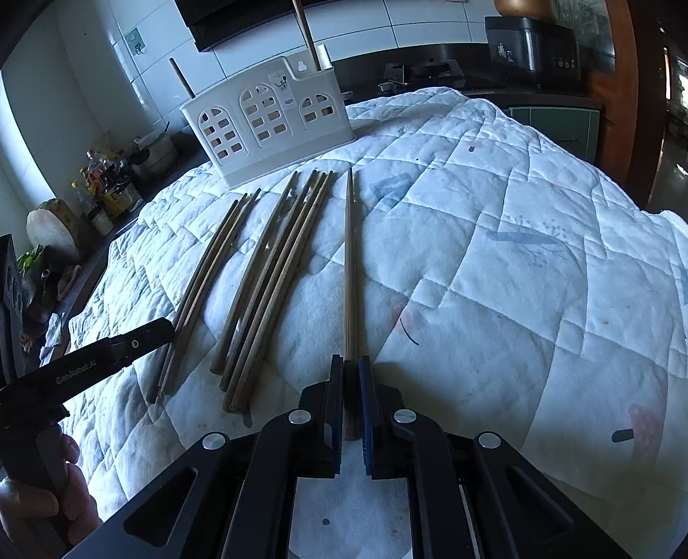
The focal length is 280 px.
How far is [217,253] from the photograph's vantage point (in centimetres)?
23.0

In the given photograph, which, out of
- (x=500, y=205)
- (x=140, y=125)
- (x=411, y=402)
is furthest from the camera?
(x=140, y=125)

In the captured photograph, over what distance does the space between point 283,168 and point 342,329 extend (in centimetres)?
26.8

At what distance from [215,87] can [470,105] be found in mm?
361

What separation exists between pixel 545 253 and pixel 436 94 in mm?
451

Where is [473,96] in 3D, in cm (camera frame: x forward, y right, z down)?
(49.1, 29.9, -43.5)

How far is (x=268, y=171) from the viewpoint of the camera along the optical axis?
1.109 ft

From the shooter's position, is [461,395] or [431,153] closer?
[461,395]

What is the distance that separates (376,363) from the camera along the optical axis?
12.8 centimetres

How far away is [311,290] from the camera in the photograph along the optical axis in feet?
0.564

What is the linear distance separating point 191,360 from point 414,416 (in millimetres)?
154

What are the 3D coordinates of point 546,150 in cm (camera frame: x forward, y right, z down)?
(21.2, 21.4, -14.2)

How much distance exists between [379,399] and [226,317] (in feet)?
0.398

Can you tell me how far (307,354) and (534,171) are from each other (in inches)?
9.56

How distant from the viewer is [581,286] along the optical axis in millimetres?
114

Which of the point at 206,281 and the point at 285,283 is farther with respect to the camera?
the point at 206,281

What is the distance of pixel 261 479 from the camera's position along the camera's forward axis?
50 mm

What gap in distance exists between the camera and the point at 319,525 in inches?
3.13

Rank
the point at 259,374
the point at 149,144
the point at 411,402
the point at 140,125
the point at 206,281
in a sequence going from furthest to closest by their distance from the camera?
the point at 140,125 > the point at 149,144 > the point at 206,281 > the point at 259,374 > the point at 411,402

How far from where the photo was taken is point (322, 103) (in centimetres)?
28.8

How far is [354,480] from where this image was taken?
91 millimetres

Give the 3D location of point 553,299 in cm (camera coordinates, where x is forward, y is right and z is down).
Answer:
(11.7, 11.3, 0.9)

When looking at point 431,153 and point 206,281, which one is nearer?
point 206,281
